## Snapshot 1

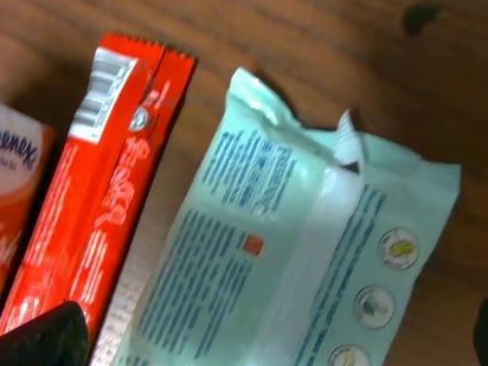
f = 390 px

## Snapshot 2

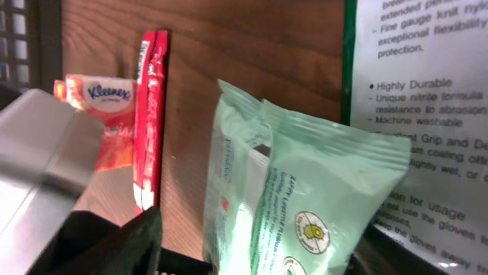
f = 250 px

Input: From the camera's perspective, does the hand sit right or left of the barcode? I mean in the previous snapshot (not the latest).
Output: right
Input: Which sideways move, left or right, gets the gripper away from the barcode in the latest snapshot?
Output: right
